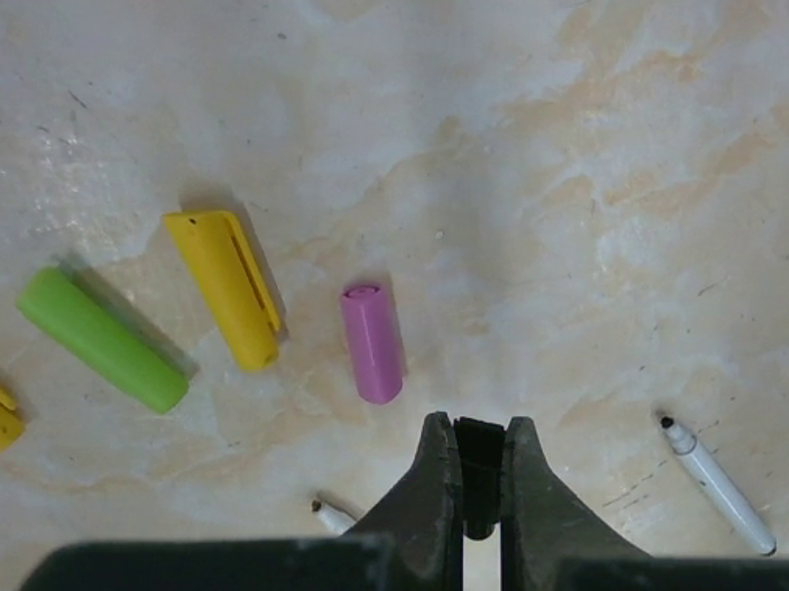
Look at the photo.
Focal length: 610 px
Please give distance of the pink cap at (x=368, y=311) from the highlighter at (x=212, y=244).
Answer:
39 mm
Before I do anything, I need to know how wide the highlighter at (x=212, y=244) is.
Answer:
14 mm
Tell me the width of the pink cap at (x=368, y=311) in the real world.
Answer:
14 mm
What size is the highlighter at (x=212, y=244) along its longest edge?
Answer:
40 mm
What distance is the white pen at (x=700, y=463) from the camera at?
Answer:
211 mm
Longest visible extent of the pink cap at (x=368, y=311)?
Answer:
32 mm
